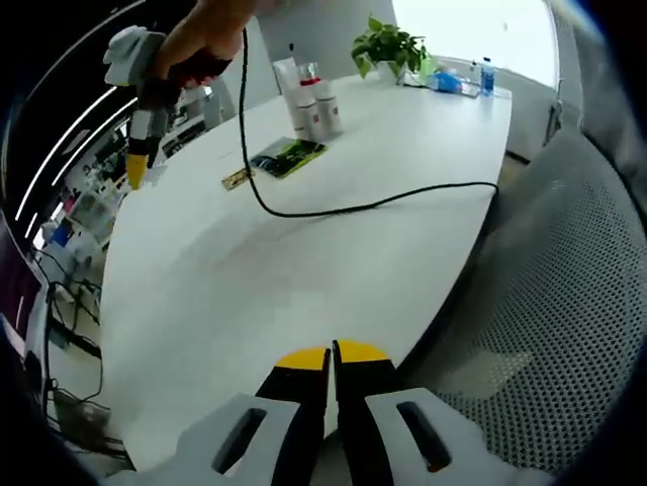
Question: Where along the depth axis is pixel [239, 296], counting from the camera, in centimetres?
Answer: about 20.0 cm

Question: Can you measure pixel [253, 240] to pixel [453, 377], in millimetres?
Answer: about 247 mm

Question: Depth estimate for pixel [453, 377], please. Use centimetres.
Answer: about 11.4 cm

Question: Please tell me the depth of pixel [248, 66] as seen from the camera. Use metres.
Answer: about 1.895 m

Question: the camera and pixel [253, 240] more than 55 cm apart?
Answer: nope

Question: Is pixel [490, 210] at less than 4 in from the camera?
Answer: nope

